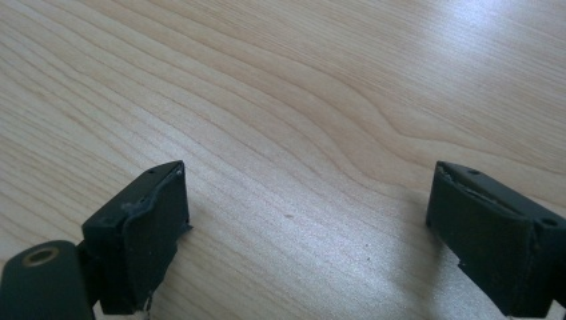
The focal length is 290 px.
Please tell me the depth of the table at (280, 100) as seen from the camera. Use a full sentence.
The estimated depth of the table at (280, 100) from the camera is 12.7 cm.

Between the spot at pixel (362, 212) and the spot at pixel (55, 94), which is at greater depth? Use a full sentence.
In this photo, of the spot at pixel (362, 212) and the spot at pixel (55, 94), the more distant one is the spot at pixel (55, 94).

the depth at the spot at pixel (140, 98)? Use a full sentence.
As far as I can tell, the spot at pixel (140, 98) is 12.7 cm from the camera.

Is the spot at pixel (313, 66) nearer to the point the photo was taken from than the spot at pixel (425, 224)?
No

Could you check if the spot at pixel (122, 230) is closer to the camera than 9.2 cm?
Yes

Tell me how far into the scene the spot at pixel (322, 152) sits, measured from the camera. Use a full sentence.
The photo places the spot at pixel (322, 152) at a depth of 11.5 cm.

